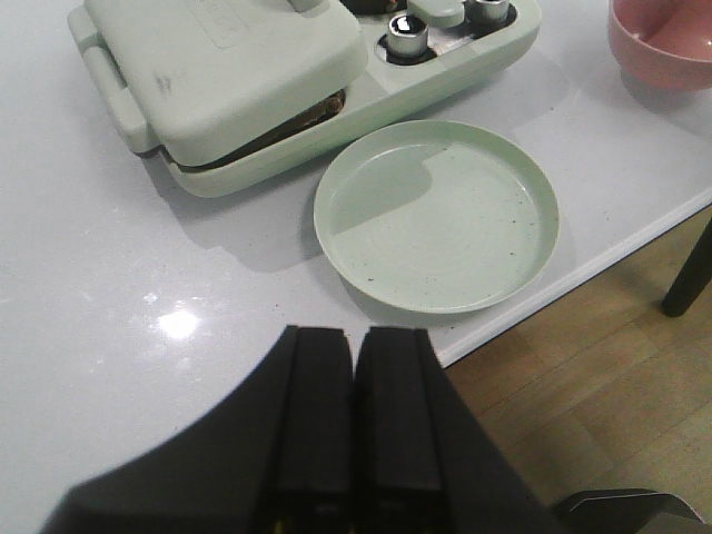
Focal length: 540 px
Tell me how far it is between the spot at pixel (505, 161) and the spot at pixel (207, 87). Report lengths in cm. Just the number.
24.1
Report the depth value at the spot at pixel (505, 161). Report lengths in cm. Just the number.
45.1
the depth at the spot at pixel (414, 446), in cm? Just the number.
7.8
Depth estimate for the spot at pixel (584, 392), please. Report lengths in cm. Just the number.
112.4
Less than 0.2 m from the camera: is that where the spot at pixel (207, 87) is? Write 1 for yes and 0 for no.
0
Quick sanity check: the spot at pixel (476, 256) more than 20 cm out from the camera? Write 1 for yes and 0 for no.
1
